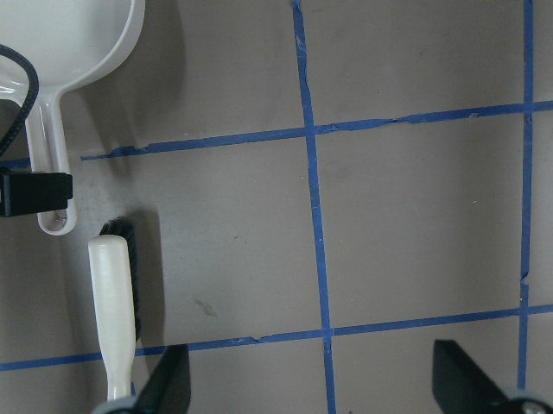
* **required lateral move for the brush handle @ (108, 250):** left
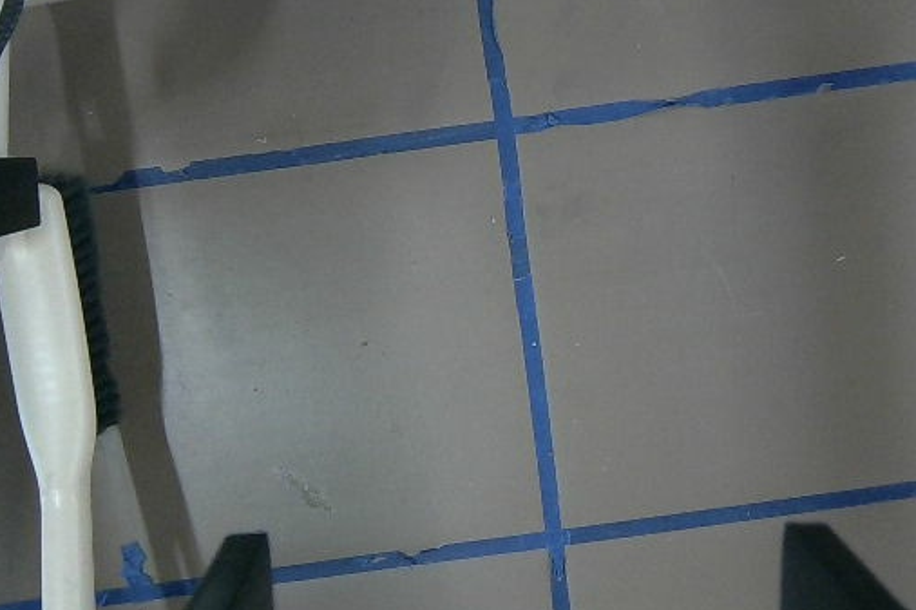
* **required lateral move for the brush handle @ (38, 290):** left
